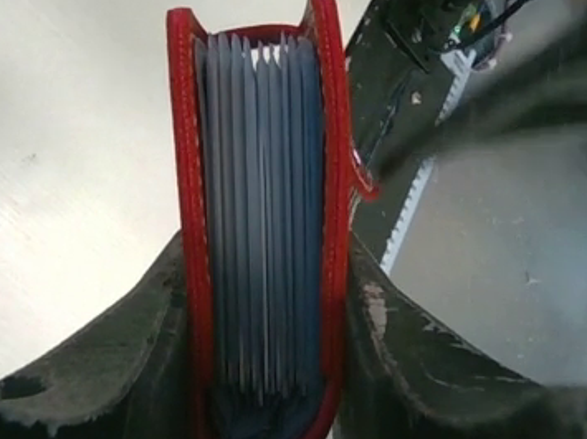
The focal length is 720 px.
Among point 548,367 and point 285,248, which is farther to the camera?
point 548,367

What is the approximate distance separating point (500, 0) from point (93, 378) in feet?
2.357

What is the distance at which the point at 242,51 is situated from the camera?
4.13 inches

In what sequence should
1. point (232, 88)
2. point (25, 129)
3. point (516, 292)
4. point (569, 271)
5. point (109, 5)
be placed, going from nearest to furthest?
point (232, 88) → point (25, 129) → point (109, 5) → point (516, 292) → point (569, 271)

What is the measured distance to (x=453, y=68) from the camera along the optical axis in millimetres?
653

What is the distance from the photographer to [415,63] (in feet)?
2.017

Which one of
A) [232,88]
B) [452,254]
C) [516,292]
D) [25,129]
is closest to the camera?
[232,88]

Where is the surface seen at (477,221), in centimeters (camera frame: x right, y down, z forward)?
(16.7, 0.1, 66.0)

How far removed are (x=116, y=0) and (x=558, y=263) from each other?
0.536m

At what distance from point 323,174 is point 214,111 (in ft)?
0.062

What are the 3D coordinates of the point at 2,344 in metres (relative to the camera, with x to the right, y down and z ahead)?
(-0.149, 0.063, 0.369)

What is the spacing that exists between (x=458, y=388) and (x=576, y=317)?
0.755 m

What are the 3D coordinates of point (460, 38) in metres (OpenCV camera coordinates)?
(0.156, -0.170, 0.659)

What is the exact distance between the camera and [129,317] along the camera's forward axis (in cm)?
9.8

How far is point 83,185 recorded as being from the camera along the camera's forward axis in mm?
404

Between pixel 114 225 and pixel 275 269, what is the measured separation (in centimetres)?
32.4

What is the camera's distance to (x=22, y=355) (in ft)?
1.230

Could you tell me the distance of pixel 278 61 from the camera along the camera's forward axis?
105 mm

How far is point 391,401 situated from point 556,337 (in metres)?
0.727

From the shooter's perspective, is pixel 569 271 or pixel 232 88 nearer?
pixel 232 88

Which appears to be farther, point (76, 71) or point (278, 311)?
point (76, 71)

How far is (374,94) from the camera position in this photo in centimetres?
57.6

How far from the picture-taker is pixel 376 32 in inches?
23.02
